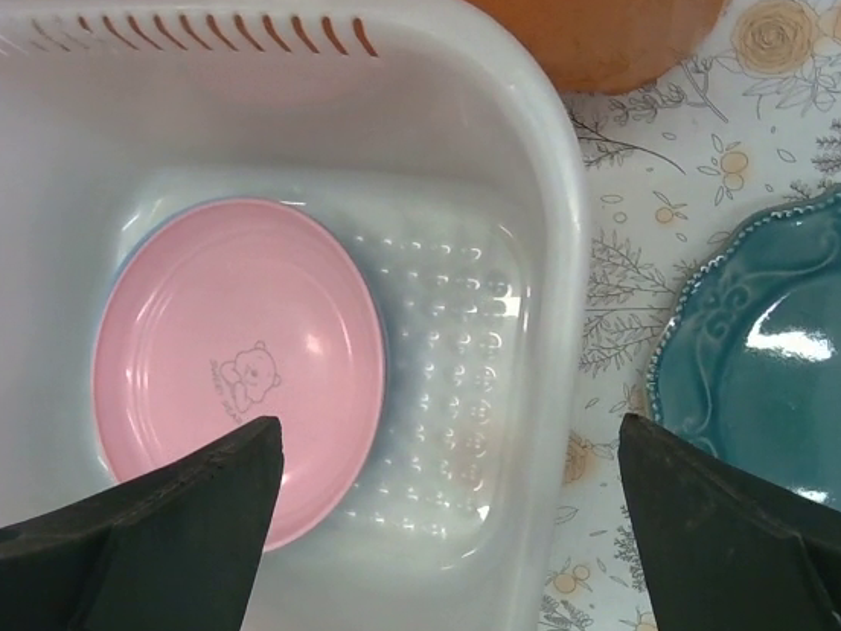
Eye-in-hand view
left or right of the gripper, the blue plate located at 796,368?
right

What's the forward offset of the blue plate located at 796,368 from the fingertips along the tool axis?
about 0.098 m

